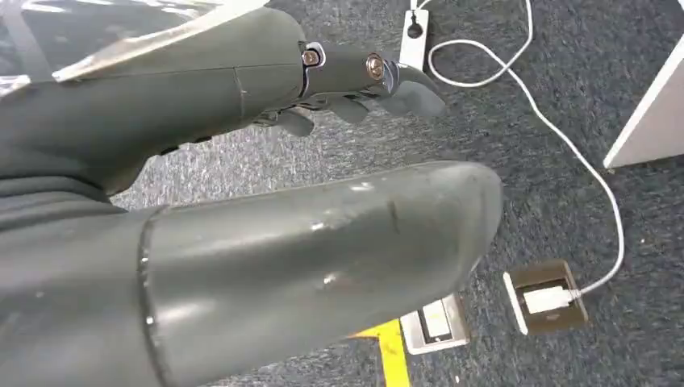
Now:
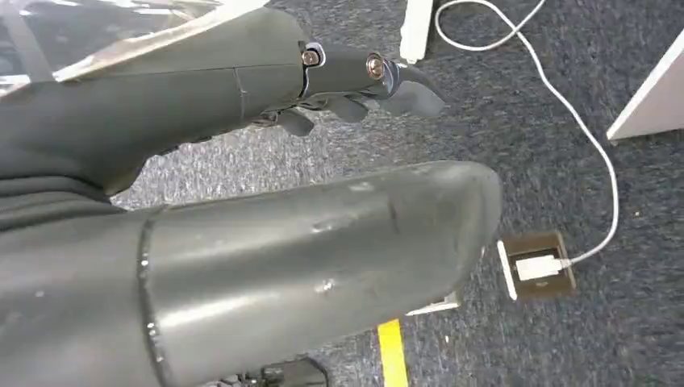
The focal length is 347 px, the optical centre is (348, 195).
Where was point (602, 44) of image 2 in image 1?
[589, 78]
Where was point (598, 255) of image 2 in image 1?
[607, 285]
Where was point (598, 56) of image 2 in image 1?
[587, 89]
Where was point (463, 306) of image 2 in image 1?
[472, 343]
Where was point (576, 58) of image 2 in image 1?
[566, 91]
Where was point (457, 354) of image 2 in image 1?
out of view
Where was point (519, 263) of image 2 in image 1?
[527, 295]
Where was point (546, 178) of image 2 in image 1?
[547, 208]
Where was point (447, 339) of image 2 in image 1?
[457, 379]
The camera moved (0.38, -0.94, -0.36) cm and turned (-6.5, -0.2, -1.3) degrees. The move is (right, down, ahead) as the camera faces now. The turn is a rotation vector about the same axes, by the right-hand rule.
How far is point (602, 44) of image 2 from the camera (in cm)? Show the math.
Same point in image 1: (589, 78)
Lens distortion: small
With the camera's turn undone = (589, 78) rotated by (6.5, 0.2, 1.3) degrees = (605, 38)
Shift in y = 38 - 44 = -6 px, too small to triangulate
Depth ~ 71.2 cm
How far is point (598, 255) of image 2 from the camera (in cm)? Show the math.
Same point in image 1: (607, 285)
Lens distortion: small
With the camera's turn undone = (607, 285) rotated by (6.5, 0.2, 1.3) degrees = (601, 250)
Shift in y = 250 - 255 = -5 px, too small to triangulate
Depth ~ 63.9 cm
